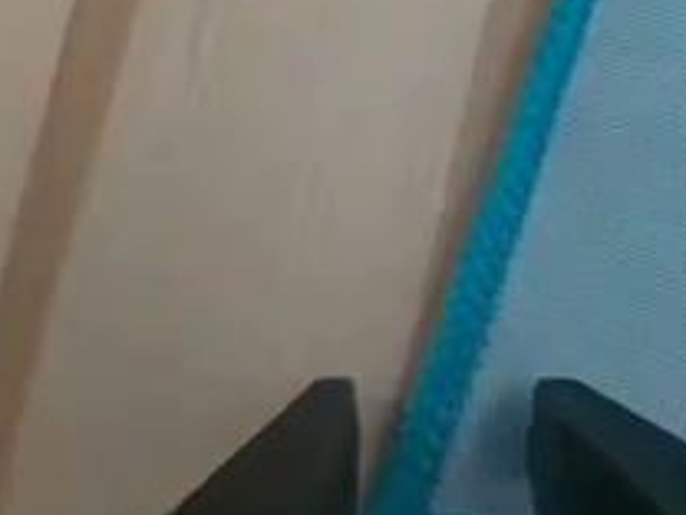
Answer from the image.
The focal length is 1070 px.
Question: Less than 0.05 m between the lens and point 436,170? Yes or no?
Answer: No

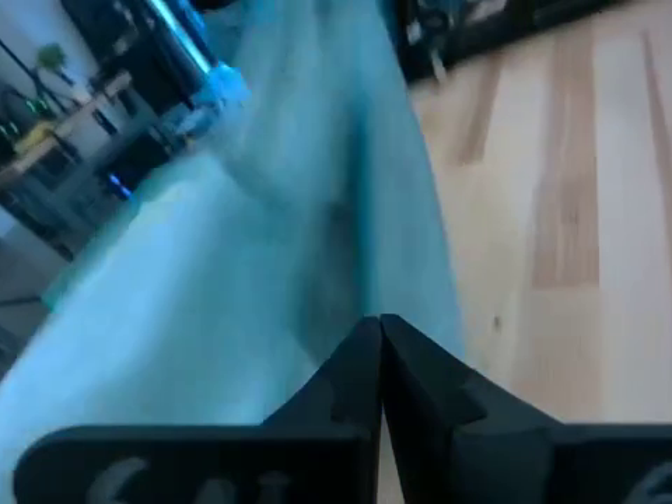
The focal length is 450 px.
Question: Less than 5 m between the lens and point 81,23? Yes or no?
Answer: Yes

